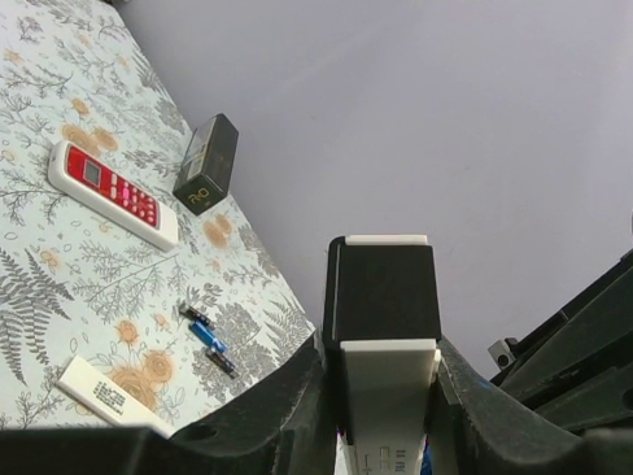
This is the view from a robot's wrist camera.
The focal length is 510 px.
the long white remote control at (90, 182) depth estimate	449 millimeters.
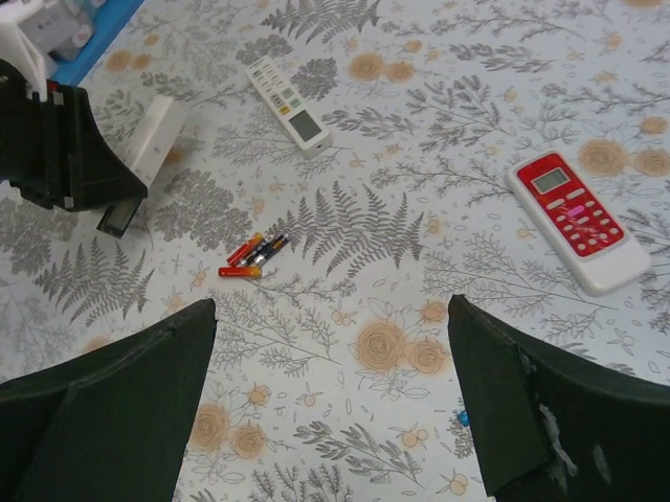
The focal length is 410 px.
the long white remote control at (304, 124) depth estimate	435 millimeters.
